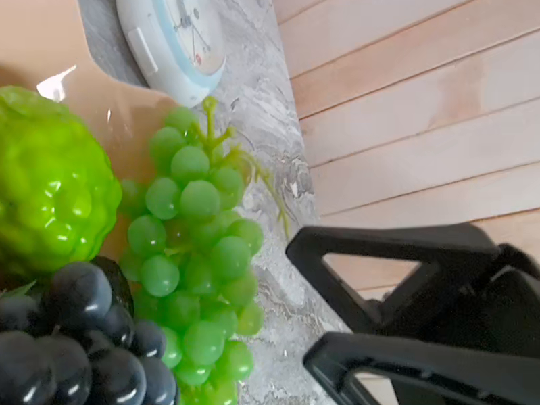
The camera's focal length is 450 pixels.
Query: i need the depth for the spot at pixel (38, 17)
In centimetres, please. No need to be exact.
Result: Somewhere near 19 centimetres.
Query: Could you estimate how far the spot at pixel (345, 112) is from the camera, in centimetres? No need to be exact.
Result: Roughly 71 centimetres.
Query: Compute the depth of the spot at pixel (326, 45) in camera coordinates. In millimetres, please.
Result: Roughly 699 millimetres from the viewpoint.
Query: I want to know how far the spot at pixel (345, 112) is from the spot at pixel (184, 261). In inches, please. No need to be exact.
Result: Roughly 21 inches in a straight line.
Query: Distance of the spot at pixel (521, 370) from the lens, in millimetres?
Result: The camera is 154 millimetres from the spot at pixel (521, 370).
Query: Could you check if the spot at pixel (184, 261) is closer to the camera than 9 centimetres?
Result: no
